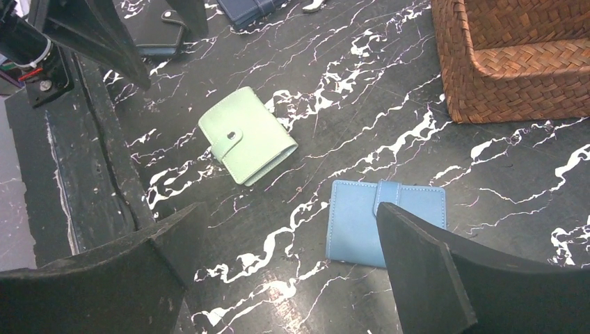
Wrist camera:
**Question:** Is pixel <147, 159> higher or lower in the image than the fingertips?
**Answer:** Pixel <147, 159> is higher in the image.

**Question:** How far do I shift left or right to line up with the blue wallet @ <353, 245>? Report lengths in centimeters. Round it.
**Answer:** 5 centimeters right, more or less.

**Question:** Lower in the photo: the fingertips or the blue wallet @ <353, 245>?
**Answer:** The blue wallet @ <353, 245> is lower in the photo.

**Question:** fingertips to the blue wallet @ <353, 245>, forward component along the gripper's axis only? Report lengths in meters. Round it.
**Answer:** 0.04 meters or so.

